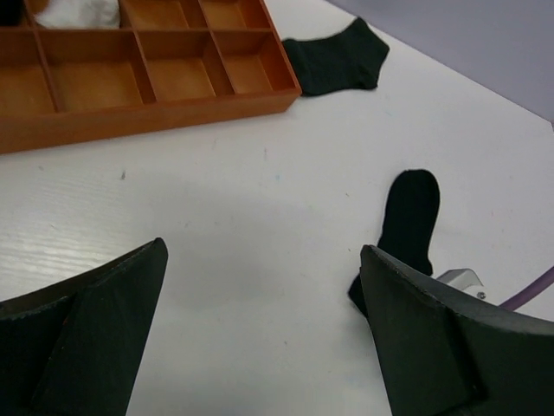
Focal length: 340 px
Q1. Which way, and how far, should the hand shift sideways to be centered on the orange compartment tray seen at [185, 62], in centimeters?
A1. 10.6 cm left to line up with the orange compartment tray seen at [185, 62].

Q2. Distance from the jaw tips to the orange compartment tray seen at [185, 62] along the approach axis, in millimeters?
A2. 309 mm forward.

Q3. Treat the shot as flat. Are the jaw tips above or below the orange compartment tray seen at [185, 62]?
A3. The jaw tips appear below the orange compartment tray seen at [185, 62] in the shot.

